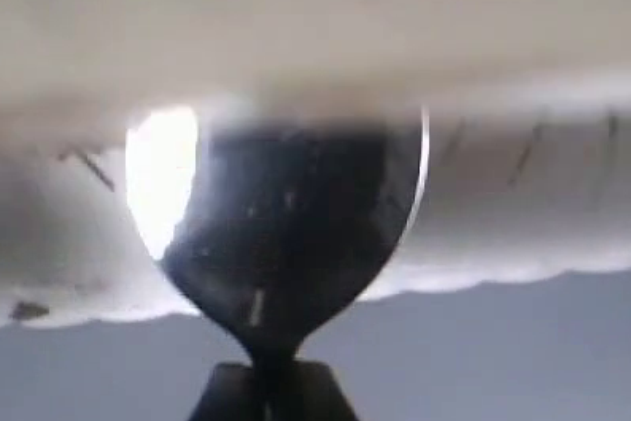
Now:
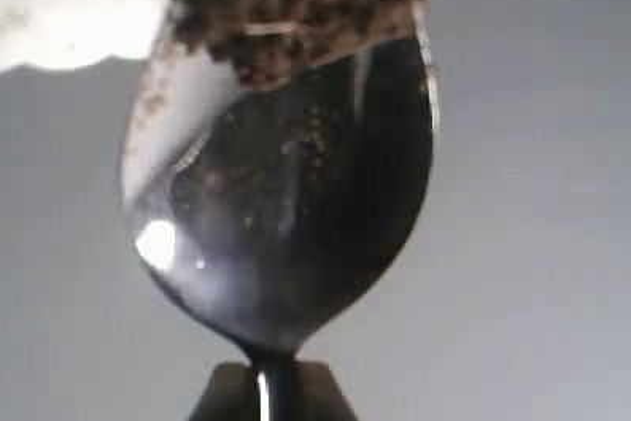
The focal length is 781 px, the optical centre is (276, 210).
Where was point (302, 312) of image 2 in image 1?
moved
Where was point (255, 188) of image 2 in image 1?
moved
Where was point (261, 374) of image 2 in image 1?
on the gripper
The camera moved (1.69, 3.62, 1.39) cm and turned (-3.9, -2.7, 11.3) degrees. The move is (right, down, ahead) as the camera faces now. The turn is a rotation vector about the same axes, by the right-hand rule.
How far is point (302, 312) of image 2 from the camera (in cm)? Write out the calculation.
In image 1: it moved, so can't triangulate
Estimated depth ~ 11.0 cm
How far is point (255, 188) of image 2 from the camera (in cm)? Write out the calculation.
In image 1: it moved, so can't triangulate
Estimated depth ~ 10.6 cm
